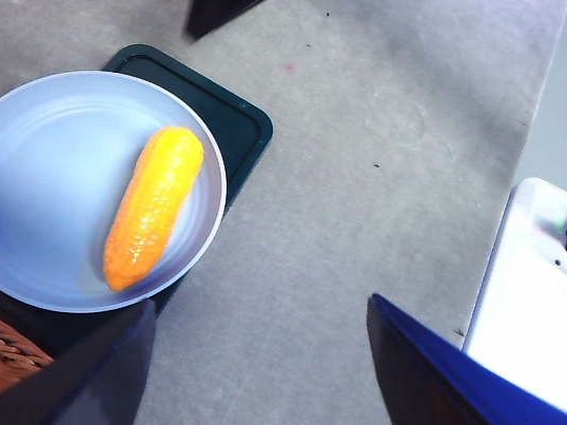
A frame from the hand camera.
<question>Left or right: which way must the jaws travel to line up with the plate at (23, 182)?</question>
<answer>left</answer>
<question>The white box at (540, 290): still ahead of the fingertips after they advance 0.13 meters in the direction they face? (yes/no)</question>
<answer>yes</answer>
<question>How far does the TCP still need to travel forward to reach the level of the corn, in m? Just the number.</question>
<answer>0.230</answer>
<question>lateral delta fingertips to the corn
In m, please. Just the number. Count right as positive.</question>
<answer>-0.085</answer>
<question>Distance the end effector must still advance to come level with the plate, in m? Just the number.</question>
<answer>0.261</answer>
<question>Which direction and how far sideways to align the fingertips with the white box, in m? Just the number. Positive means right.</question>
<answer>+0.249</answer>
